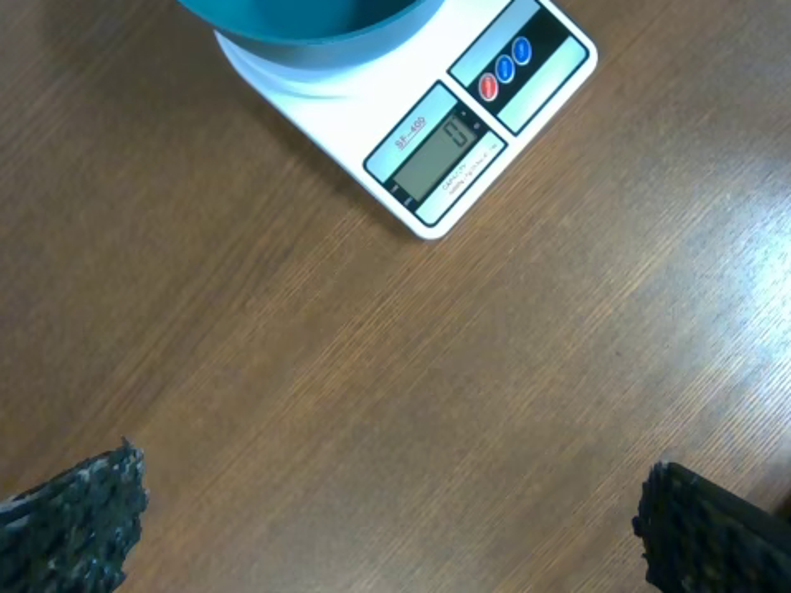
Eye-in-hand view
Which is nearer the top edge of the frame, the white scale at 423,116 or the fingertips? The white scale at 423,116.
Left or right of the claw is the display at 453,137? Right.
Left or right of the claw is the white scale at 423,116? Right.
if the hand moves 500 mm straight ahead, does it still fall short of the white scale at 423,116 No.
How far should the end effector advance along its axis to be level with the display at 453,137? Approximately 24.8 cm.
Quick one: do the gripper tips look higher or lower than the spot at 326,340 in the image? Lower.
